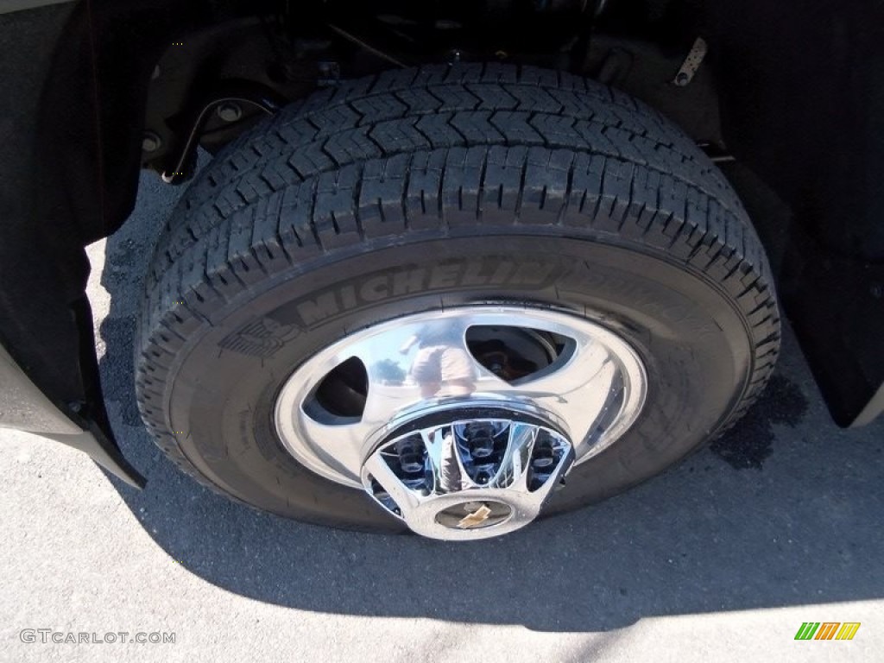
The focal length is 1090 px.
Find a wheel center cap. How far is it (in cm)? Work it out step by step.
Pixel: (468, 473)
Edges: (363, 485), (572, 461)
Span in pixels = sqrt((572 - 363)**2 + (485 - 461)**2) = 210 px
Physical span ~ 28.1 cm
Distance from the camera = focal length * physical span / span in pixels = 1090 * 28.1 / 210 = 145.9 cm
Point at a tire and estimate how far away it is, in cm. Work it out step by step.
Pixel: (445, 224)
Edges: (145, 299), (750, 232)
Span in pixels = sqrt((750 - 145)**2 + (299 - 232)**2) = 609 px
Physical span ~ 71.6 cm
Distance from the camera = focal length * physical span / span in pixels = 1090 * 71.6 / 609 = 128.2 cm
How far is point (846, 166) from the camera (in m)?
1.35
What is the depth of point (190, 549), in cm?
171.9
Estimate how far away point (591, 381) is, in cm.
144.2
